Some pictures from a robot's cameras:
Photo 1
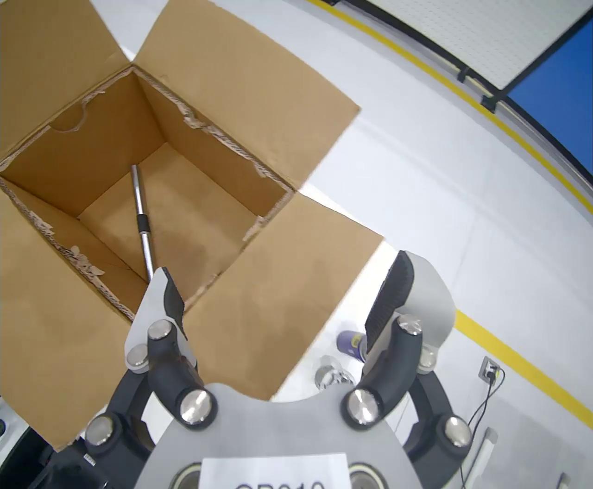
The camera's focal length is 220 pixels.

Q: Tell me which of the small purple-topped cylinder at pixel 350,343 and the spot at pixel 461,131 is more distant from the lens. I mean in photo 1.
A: The spot at pixel 461,131 is more distant.
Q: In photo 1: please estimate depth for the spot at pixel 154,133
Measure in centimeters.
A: Maybe 39.7 cm.
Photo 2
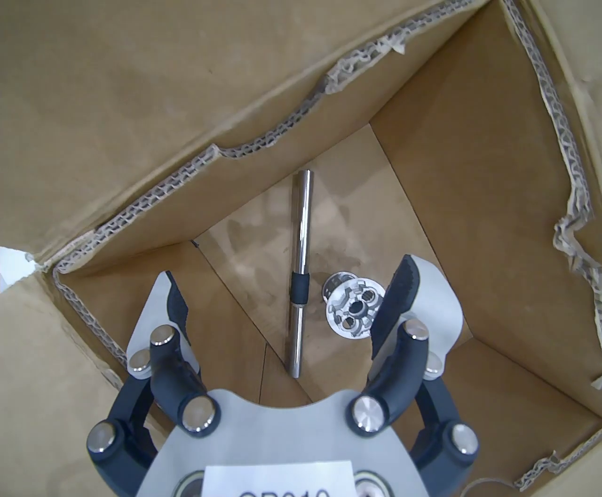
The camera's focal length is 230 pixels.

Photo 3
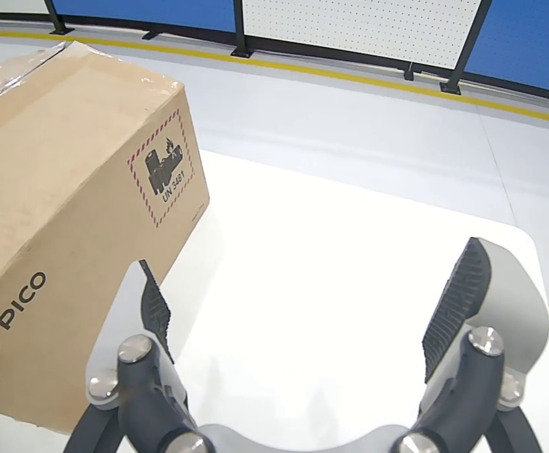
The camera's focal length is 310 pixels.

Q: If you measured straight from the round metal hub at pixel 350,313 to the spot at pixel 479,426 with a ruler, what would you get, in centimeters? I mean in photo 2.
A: Somewhere around 18.1 cm.
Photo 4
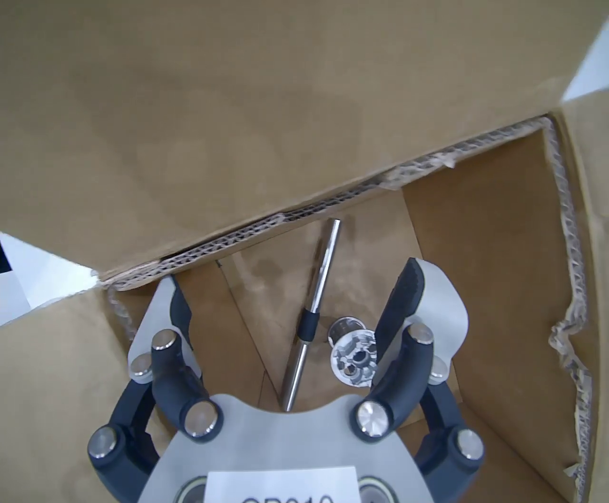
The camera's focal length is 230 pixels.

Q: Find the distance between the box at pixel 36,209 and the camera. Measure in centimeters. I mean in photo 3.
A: Maybe 22.2 cm.
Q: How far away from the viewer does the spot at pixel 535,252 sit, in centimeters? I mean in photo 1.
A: 133.5 cm from the camera.
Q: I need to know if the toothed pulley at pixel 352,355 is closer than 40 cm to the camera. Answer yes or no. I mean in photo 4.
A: Yes
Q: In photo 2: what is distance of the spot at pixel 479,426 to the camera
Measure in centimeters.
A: 22.7 cm from the camera.
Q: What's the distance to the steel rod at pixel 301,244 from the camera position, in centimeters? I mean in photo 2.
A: 26.0 cm, roughly.
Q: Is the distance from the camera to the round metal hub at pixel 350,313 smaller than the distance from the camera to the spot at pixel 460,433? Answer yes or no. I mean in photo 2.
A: No
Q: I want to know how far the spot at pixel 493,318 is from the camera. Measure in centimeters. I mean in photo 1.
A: The camera is 117.4 cm from the spot at pixel 493,318.
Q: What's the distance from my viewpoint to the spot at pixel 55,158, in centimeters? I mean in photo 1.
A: Its depth is about 28.2 cm.
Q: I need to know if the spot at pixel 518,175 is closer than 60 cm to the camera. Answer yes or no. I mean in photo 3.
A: No
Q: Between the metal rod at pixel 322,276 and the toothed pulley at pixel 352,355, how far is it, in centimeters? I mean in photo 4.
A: Just about 8.2 cm.
